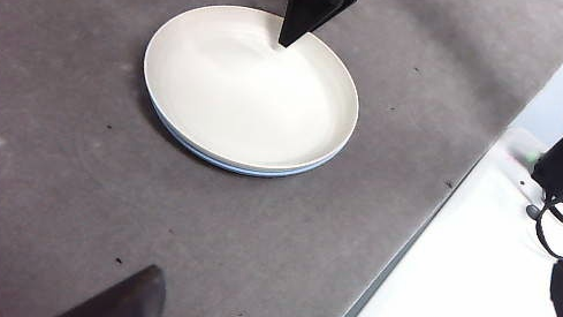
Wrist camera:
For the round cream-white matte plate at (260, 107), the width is 0.20 m.
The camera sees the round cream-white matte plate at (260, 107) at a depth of 0.52 m.
